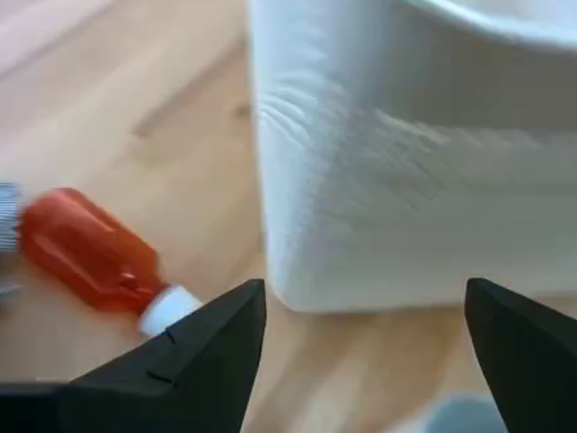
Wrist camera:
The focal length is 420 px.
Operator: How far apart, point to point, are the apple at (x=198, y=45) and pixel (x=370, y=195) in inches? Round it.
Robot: I don't see an apple.
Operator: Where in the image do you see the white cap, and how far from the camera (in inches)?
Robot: (x=167, y=310), 9 inches
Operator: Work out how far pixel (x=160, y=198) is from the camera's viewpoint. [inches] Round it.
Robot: About 11 inches.
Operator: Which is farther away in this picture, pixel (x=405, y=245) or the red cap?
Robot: I don't see the red cap anywhere in the frame.
